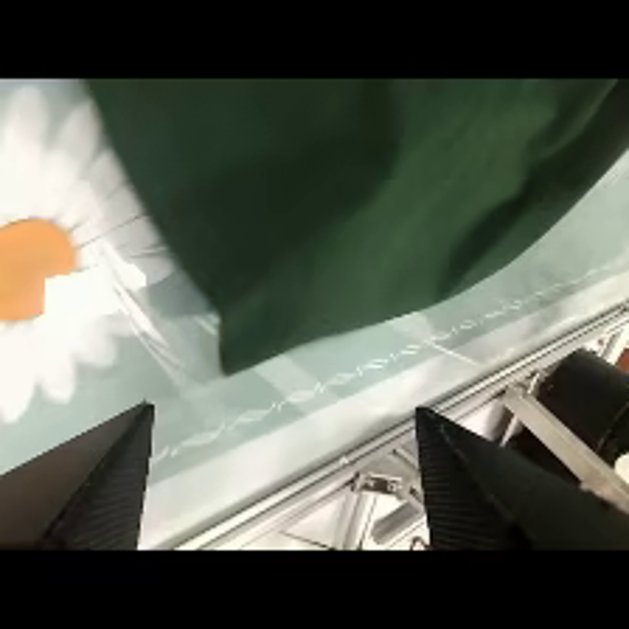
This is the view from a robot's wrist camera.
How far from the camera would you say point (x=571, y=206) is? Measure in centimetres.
Looks like 50 centimetres.
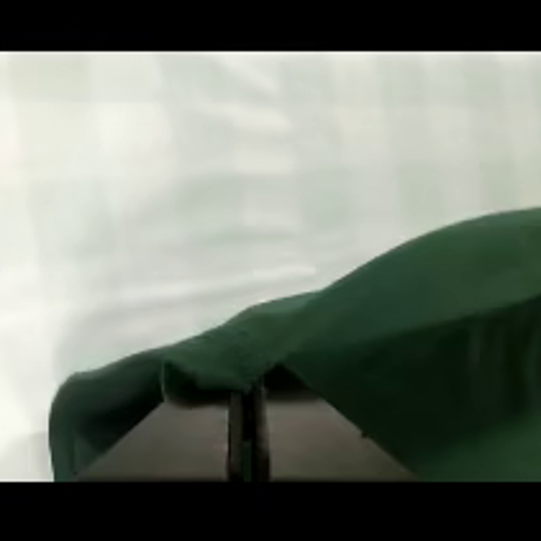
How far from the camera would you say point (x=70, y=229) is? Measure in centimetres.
Looks like 31 centimetres.
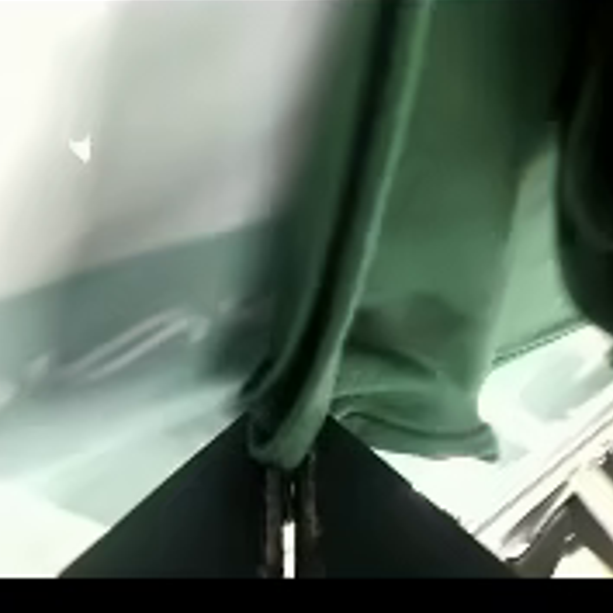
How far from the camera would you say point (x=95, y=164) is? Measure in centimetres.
Looks like 10 centimetres.
